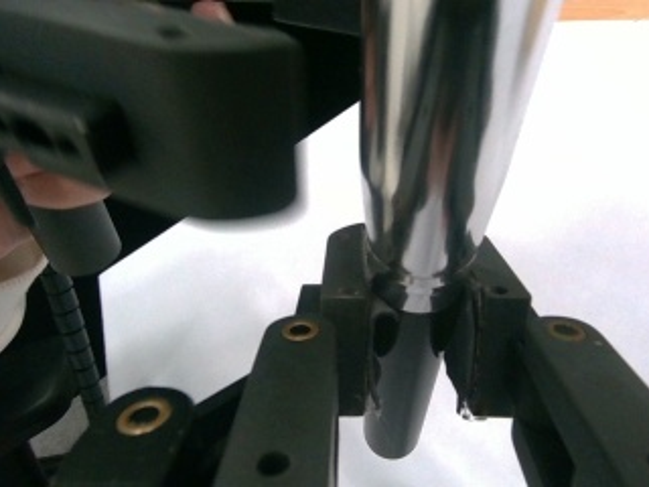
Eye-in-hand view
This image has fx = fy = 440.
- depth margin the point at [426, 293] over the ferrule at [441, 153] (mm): 22
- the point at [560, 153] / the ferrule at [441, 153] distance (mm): 260
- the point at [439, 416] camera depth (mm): 186
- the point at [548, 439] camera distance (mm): 64
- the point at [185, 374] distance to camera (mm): 285
